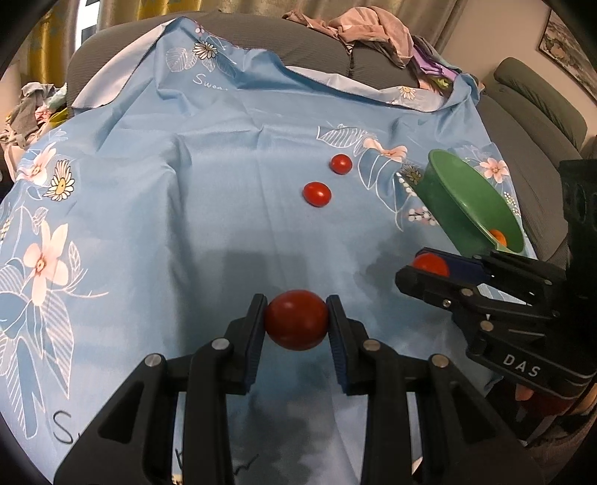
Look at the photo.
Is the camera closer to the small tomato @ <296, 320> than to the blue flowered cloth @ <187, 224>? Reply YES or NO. YES.
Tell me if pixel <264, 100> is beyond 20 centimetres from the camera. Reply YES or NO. YES.
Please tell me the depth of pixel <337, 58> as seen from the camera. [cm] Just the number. 46.6
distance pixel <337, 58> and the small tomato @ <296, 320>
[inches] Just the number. 26.1
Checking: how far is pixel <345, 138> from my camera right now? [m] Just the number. 0.316
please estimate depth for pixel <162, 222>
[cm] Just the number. 15.2
